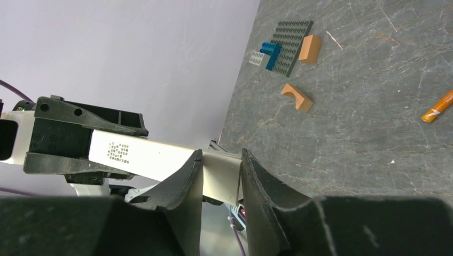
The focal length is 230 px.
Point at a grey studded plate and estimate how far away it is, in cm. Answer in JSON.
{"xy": [288, 45], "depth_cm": 54.1}
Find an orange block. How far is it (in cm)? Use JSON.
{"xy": [310, 49], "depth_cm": 45.5}
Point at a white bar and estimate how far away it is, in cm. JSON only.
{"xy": [149, 157], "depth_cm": 17.5}
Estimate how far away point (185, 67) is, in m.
0.75
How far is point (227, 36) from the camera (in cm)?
77.5
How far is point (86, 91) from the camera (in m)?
0.66
